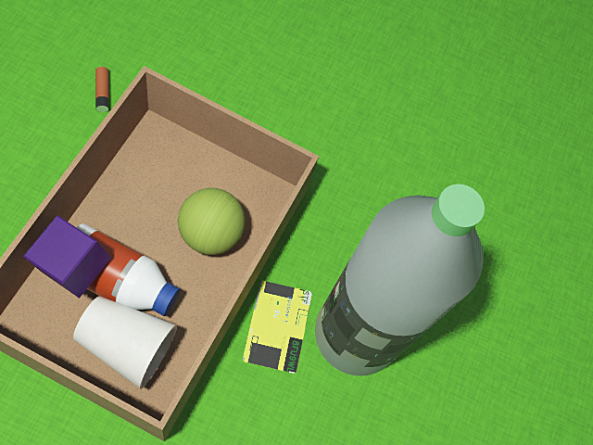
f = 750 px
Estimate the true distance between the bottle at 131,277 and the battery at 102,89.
Roughly 9.3 inches.
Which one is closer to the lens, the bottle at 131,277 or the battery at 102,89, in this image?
The bottle is nearer.
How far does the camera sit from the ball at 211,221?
Looks like 28.2 inches.
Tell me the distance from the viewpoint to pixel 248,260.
Roughly 30.4 inches from the viewpoint.
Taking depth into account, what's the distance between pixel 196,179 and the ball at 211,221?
Around 3.9 inches.
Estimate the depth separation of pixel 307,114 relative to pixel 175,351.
It's 5.1 inches farther away.
